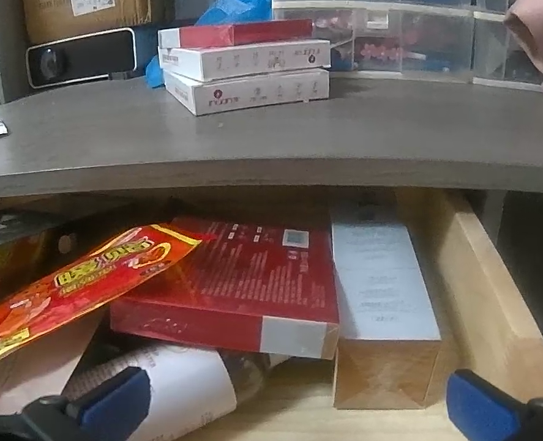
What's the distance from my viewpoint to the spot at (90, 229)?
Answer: From where the picture was taken, the spot at (90, 229) is about 306 millimetres away.
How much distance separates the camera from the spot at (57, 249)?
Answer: Measured from the camera, the spot at (57, 249) is 283 millimetres away.
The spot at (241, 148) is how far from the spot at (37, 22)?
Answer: The distance of the spot at (37, 22) from the spot at (241, 148) is about 576 millimetres.
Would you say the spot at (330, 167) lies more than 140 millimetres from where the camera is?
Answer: yes
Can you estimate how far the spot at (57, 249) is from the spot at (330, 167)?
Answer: The segment joining the spot at (330, 167) and the spot at (57, 249) has a length of 186 millimetres.
